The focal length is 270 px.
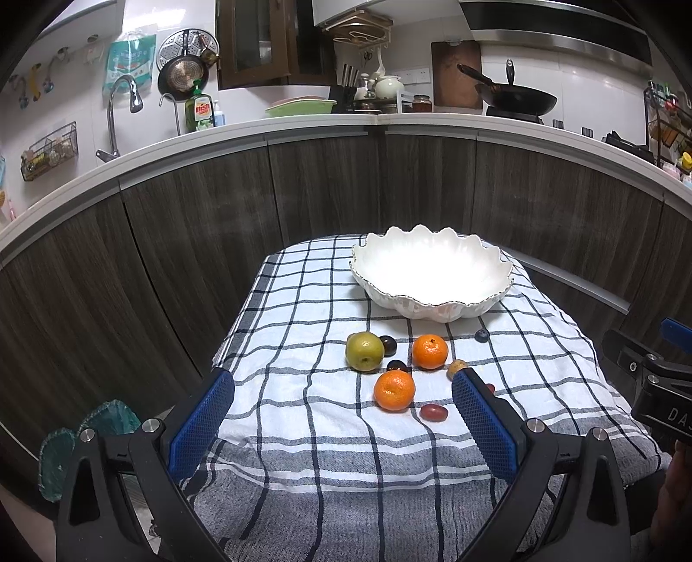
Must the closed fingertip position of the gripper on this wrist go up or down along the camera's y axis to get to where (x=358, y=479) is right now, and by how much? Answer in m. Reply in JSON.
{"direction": "down", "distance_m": 0.138}

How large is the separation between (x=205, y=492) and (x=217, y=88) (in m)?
1.330

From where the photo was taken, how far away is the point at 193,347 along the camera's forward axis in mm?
676

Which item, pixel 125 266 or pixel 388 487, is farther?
pixel 125 266

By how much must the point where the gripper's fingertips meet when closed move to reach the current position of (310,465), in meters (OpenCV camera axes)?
(-0.030, 0.129, 0.085)

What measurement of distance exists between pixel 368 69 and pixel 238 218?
124.9 cm

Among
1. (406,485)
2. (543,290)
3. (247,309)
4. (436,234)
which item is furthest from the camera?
(543,290)

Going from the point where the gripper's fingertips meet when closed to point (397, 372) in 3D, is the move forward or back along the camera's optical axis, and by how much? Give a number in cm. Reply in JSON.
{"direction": "forward", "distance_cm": 13.8}

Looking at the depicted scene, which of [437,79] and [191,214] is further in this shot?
[437,79]

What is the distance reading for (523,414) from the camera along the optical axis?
0.753ft

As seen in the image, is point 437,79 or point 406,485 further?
point 437,79

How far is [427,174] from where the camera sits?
781mm

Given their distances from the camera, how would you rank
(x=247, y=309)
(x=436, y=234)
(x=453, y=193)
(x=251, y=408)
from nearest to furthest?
(x=251, y=408) → (x=247, y=309) → (x=436, y=234) → (x=453, y=193)

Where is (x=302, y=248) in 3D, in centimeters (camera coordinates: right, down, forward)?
(-9.7, -11.4, 64.0)

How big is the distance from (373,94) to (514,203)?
3.330 feet

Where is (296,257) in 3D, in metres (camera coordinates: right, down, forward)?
(-0.105, -0.085, 0.601)

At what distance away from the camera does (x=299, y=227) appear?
2.591ft

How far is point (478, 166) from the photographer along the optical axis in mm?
638

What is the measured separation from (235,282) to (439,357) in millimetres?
596

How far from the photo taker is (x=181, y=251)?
1.849ft

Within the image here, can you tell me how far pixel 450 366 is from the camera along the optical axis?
29.6 cm

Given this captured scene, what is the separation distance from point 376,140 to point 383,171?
0.126 meters

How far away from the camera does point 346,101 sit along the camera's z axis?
1.081m

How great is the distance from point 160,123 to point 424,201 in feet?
3.513

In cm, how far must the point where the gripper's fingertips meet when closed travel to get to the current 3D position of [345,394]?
18.1

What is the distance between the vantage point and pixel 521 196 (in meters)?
0.581

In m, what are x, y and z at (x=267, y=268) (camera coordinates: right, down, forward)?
(-0.161, -0.057, 0.558)
